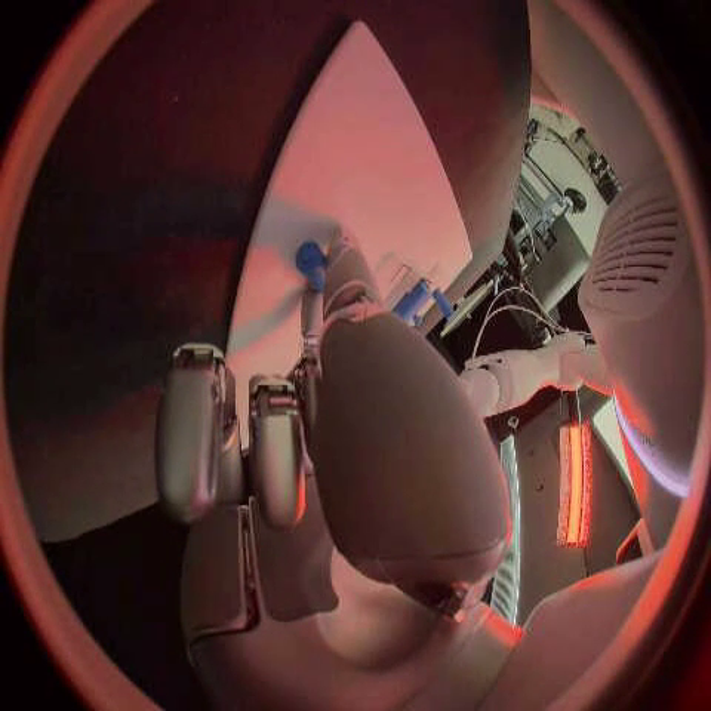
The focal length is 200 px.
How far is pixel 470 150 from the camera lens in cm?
10.9

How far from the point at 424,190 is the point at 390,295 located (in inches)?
3.32

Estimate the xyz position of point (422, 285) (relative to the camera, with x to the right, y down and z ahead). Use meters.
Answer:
(0.070, -0.055, 0.186)

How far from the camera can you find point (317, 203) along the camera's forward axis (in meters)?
0.083

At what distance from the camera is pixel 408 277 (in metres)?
0.174

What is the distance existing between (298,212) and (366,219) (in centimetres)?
4.7

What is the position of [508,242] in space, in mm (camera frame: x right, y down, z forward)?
(583, -335, 563)

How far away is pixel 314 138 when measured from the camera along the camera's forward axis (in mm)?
59

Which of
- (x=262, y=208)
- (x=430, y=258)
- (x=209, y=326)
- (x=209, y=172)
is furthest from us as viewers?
(x=430, y=258)

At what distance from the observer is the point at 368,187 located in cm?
9.2

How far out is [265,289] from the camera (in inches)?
3.97

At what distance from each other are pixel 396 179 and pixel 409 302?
0.365 ft

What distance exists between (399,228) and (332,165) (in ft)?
0.255

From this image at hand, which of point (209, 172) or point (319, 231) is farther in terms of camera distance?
point (319, 231)

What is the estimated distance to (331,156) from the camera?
0.224 ft

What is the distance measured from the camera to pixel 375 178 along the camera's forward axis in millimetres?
90

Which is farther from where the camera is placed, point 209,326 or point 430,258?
point 430,258

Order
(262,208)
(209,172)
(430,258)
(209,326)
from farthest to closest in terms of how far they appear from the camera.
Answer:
1. (430,258)
2. (209,326)
3. (262,208)
4. (209,172)

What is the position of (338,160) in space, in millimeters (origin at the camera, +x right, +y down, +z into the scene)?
(-6, -68, 72)

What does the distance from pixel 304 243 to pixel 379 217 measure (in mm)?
52

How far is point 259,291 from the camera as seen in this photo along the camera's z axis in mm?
99

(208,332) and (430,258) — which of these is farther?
(430,258)
